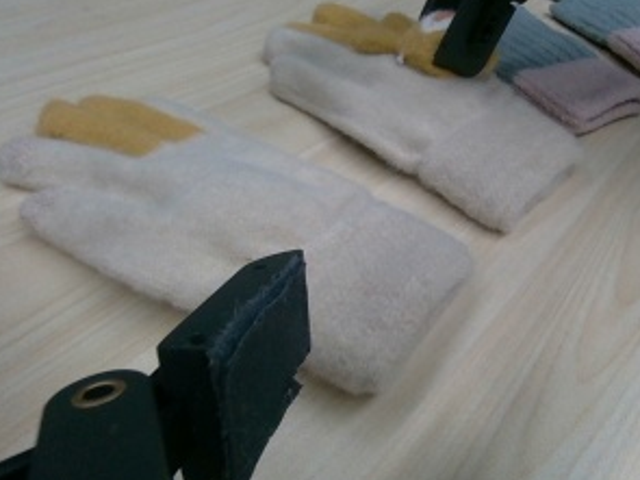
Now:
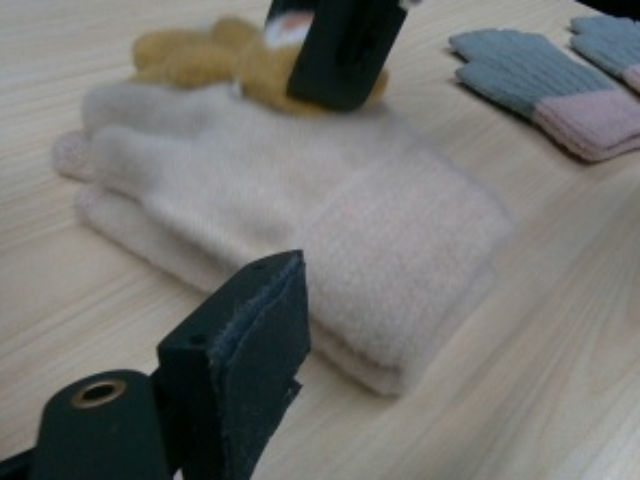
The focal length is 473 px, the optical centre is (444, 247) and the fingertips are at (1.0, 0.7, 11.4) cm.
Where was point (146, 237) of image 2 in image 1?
[95, 246]
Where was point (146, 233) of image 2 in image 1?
[95, 241]
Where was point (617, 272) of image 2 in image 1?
[604, 250]
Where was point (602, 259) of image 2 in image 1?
[587, 237]
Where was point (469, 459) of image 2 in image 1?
[450, 459]
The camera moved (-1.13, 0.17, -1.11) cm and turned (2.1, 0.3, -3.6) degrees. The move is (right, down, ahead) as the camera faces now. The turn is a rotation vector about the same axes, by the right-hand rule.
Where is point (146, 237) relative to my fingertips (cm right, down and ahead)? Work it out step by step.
Match in image 1: (95, 246)
Lens distortion: small
With the camera's turn undone = (95, 246) rotated by (-2.1, -0.3, 3.6) degrees = (91, 241)
Shift in x = 91 - 146 = -55 px
Pixels from centre = 91 - 444 = -353 px
Depth = (focal length × move right - pixels from centre × move ahead) / shift = (473 × (-1.13) - (-353) × (-1.11)) / (-55) = (-534.49 - 391.83) / (-55) = -926.32 / (-55) = 16.8 cm
Right of the camera = (x - centre x) × depth / focal length = (146 - 444) × 16.8 / 473 = -10.6 cm
Down from the camera = (y - centre y) × depth / focal length = (237 - 247) × 16.8 / 473 = -0.4 cm
Offset = (right, down, depth) - fingertips = (-10.6, -0.4, 16.8) - (1.0, 0.7, 11.4) = (-11.6, -1.1, 5.4) cm
Between the fingers? no
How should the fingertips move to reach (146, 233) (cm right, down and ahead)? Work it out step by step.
Match in image 1: (95, 241)
Lens distortion: small
With the camera's turn undone = (95, 241) rotated by (-2.1, -0.3, 3.6) degrees = (92, 236)
Shift in x = 92 - 146 = -54 px
Pixels from centre = 92 - 444 = -352 px
Depth = (focal length × move right - pixels from centre × move ahead) / shift = (473 × (-1.13) - (-352) × (-1.11)) / (-54) = (-534.49 - 390.72) / (-54) = -925.21 / (-54) = 17.1 cm
Right of the camera = (x - centre x) × depth / focal length = (146 - 444) × 17.1 / 473 = -10.8 cm
Down from the camera = (y - centre y) × depth / focal length = (233 - 247) × 17.1 / 473 = -0.5 cm
Offset = (right, down, depth) - fingertips = (-10.8, -0.5, 17.1) - (1.0, 0.7, 11.4) = (-11.8, -1.2, 5.7) cm
Between the fingers? no
